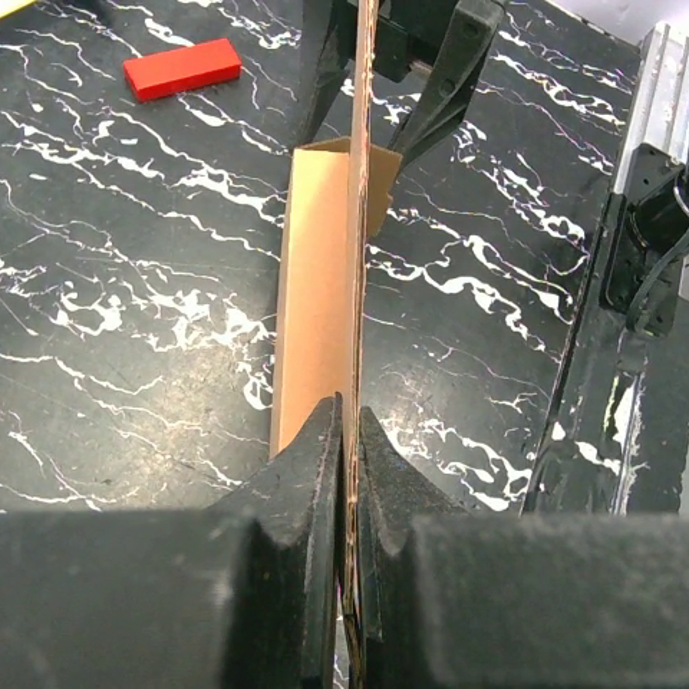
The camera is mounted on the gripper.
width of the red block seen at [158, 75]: 3.3 centimetres
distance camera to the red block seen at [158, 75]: 42.7 centimetres
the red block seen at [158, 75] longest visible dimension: 8.8 centimetres
